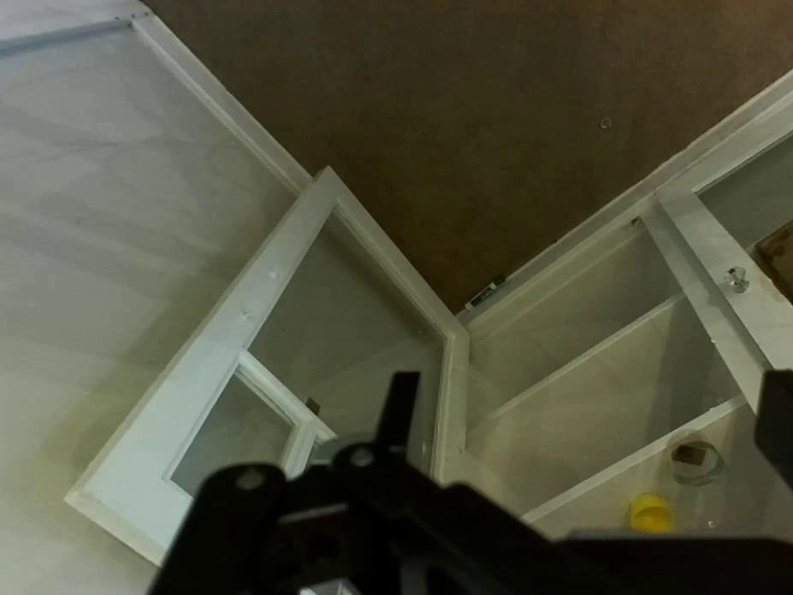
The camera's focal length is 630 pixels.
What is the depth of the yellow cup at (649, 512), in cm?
85.0
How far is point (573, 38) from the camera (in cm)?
118.0
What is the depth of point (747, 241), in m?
1.101
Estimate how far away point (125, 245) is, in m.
0.764
